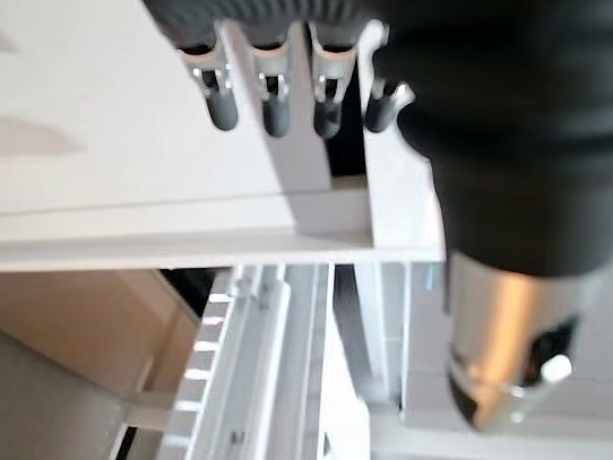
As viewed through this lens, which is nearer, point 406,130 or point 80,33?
point 406,130

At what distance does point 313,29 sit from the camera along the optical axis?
13.5 cm

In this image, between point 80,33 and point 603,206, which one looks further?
point 80,33

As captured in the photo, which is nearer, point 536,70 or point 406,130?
point 536,70

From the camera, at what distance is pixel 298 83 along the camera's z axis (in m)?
0.214

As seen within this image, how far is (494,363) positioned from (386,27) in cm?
7.7

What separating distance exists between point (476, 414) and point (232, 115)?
5.93 inches

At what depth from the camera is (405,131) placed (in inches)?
2.71

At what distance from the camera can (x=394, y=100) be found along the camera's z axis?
0.150 meters

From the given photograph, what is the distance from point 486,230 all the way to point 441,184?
0.012 m

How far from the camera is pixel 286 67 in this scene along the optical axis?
0.145 metres

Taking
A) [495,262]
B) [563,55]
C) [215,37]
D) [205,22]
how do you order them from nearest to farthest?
[563,55], [495,262], [205,22], [215,37]

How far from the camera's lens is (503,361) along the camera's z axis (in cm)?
8.0

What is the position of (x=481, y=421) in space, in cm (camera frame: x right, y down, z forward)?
(5.0, 5.5, 10.1)

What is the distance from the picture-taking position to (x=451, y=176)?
0.062 metres

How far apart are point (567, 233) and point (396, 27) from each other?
1.74 inches

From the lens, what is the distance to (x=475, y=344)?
0.267 feet

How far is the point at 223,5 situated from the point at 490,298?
0.084m

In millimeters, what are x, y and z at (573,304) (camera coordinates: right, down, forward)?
(52, 14, 67)

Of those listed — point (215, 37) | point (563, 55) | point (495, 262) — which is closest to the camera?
point (563, 55)

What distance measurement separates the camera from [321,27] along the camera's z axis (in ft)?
0.386

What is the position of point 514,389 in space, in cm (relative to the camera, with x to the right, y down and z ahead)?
(5.0, 3.8, 8.4)

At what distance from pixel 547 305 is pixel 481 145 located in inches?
1.41
